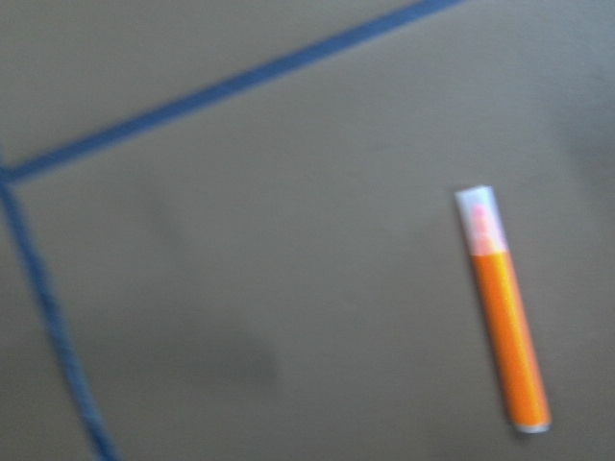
Question: Need to know how long the pen near (504, 314) is before moving on. [inches] Round it. Just the number.
Answer: 5

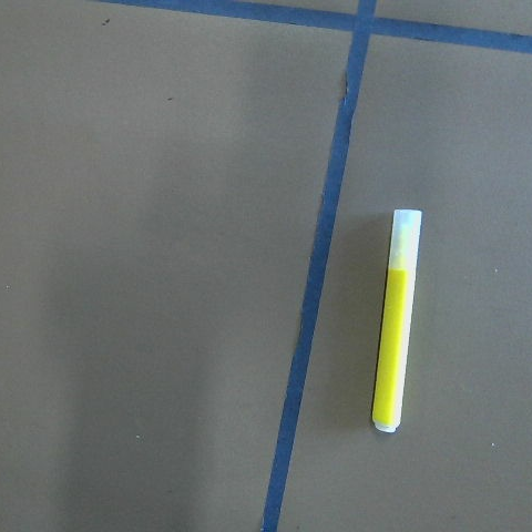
Question: Need to know how long the yellow pen near (407, 221) is before moving on. [inches] Round it. Just the number.
Answer: 5

